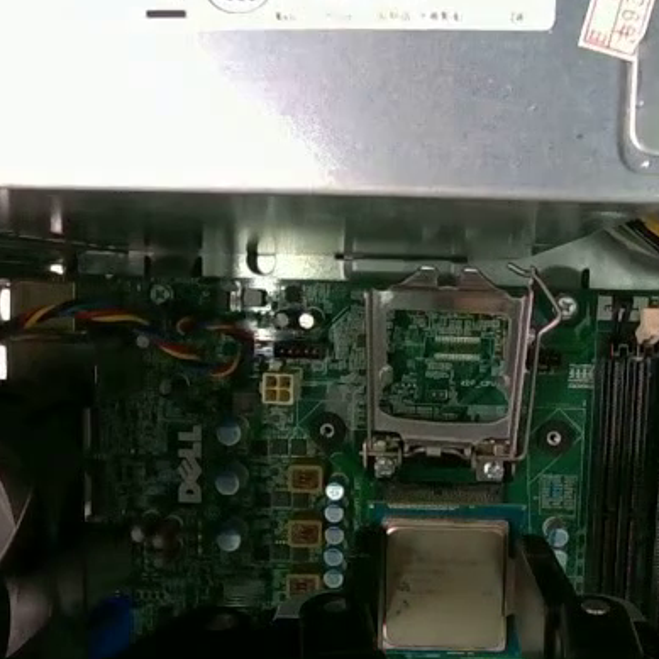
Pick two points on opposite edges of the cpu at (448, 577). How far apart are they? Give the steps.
True size ≈ 3.2 cm
Edges: (446, 649), (450, 519)
Size in pixels = √((450 - 446)² + (649 - 519)²) = 130 px
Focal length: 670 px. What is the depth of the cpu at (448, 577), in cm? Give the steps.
Distance = focal length · true size / size in pixels = 670 · 3.2 / 130 = 16.5 cm
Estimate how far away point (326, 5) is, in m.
0.08
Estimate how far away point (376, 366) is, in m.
0.21
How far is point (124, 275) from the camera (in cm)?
22.3
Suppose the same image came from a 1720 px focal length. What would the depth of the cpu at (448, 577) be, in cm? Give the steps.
Distance = focal length · true size / size in pixels = 1720 · 3.2 / 130 = 42.3 cm
